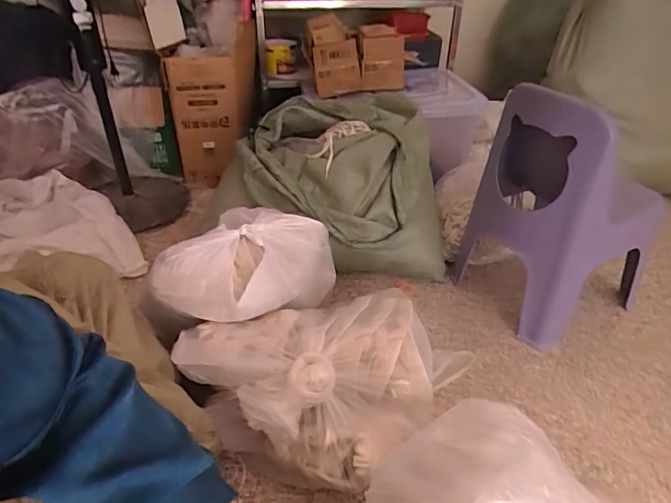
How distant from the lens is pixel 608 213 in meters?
1.011

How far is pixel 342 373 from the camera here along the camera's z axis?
2.701ft

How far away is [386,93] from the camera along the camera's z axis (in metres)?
1.419

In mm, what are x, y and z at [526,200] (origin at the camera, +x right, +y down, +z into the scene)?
(522, -138, 1282)

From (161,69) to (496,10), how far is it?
1.295 metres

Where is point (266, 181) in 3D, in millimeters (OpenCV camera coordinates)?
(-184, -186, 1242)

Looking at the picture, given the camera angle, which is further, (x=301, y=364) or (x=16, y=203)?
(x=16, y=203)

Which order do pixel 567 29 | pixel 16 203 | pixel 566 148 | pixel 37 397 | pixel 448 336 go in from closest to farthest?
pixel 37 397 < pixel 566 148 < pixel 448 336 < pixel 567 29 < pixel 16 203

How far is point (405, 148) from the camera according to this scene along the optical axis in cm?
128.0

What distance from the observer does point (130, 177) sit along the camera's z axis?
183.8cm

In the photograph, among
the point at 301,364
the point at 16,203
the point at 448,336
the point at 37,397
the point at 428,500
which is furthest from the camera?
the point at 16,203

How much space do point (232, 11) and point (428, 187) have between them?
1078 mm

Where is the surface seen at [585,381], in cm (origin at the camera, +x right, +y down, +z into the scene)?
(56.2, 29.3, 105.8)

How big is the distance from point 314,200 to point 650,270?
0.988m

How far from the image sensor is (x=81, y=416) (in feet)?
0.936

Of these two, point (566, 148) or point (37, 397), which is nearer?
point (37, 397)

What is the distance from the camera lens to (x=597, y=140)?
908mm

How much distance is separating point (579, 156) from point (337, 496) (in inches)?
31.81

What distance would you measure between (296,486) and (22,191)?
1.524m

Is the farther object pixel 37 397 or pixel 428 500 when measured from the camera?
pixel 428 500

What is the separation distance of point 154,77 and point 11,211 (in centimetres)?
71.4

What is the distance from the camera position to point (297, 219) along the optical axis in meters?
0.977

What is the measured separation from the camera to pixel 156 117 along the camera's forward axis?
5.938ft
